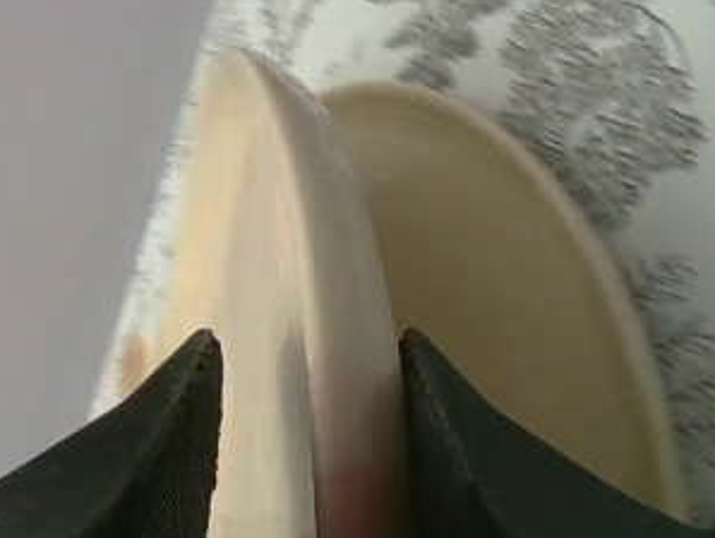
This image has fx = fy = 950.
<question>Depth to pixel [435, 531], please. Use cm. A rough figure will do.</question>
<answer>Pixel [435, 531] sits about 10 centimeters away.</answer>
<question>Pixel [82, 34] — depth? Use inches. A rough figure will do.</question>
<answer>Looks like 14 inches.</answer>
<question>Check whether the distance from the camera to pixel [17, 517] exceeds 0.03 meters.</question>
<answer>Yes.</answer>
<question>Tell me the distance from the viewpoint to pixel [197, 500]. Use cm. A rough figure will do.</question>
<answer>12 centimeters from the camera.</answer>
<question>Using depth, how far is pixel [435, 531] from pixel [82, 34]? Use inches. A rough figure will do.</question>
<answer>It's about 12 inches.</answer>
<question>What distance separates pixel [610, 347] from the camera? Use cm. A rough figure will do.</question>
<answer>18 centimeters, roughly.</answer>
